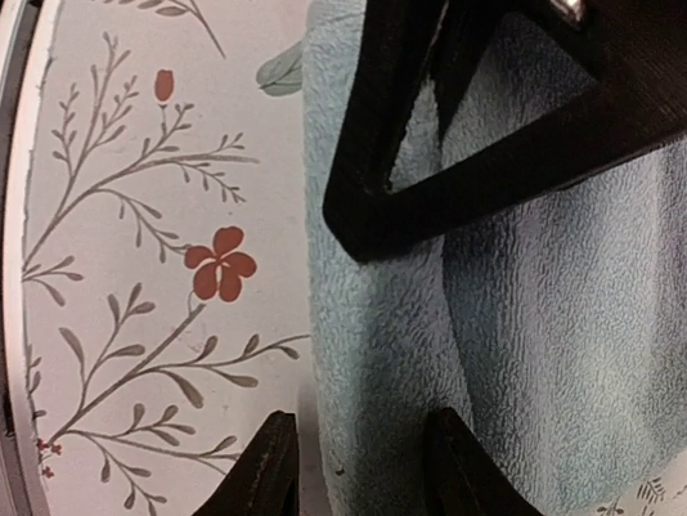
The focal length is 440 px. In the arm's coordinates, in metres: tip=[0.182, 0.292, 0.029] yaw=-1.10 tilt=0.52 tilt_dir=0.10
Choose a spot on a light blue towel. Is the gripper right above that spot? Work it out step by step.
Light blue towel: pixel (587, 326)
Going straight down, the gripper lands at: (361, 429)
Offset right in the picture ≈ 0.066 m
Offset up in the picture ≈ 0.018 m
Picture right, in the arm's axes = (cos(yaw), sin(yaw)) = (cos(-1.10), sin(-1.10)) = (0.454, -0.891)
Picture up, in the arm's axes = (-sin(yaw), cos(yaw)) = (0.891, 0.454)
Move = offset right × picture right + offset up × picture up = 0.066 × (0.454, -0.891) + 0.018 × (0.891, 0.454) = (0.046, -0.051) m
New position = tip + move = (0.182, 0.292) + (0.046, -0.051) = (0.228, 0.241) m
Distance to move = √(0.046² + (-0.051)²) = 0.069 m
Lined up (within 0.02 m)? 0.069 ≥ 0.02, so no
